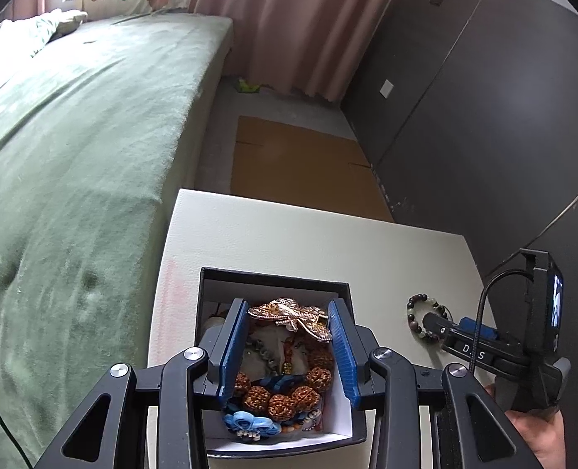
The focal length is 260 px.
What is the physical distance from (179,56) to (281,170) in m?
0.585

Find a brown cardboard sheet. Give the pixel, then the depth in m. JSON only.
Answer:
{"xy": [297, 161], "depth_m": 1.034}

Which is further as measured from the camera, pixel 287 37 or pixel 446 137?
pixel 287 37

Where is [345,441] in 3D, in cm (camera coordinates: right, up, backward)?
(3.4, -12.2, -11.2)

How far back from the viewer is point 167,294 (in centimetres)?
18.1

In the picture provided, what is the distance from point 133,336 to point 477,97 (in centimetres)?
99.7

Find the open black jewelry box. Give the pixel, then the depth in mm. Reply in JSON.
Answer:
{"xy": [273, 281], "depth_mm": 162}

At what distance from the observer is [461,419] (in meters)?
0.039

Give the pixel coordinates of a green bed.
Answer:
[57, 159]

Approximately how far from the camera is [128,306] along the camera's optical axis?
0.550ft

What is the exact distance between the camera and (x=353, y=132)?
4.452 feet

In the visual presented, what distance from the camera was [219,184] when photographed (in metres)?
0.837

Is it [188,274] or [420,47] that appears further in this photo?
[420,47]

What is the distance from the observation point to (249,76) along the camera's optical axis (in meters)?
1.248

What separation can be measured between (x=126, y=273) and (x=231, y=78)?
1.453 meters

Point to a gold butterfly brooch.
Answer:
(290, 316)

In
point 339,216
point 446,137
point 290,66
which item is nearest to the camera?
point 339,216

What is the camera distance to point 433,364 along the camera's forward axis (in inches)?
8.40

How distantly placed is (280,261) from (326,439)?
0.156 meters

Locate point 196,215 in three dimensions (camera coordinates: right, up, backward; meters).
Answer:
(-0.088, 0.018, -0.233)

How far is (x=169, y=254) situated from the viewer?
0.201m
